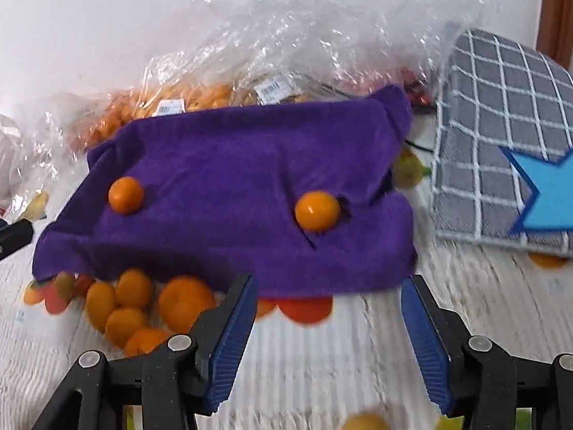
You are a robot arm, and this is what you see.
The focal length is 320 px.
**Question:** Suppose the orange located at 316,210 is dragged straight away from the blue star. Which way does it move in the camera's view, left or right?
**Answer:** left

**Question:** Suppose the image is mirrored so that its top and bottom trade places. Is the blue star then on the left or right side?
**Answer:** right

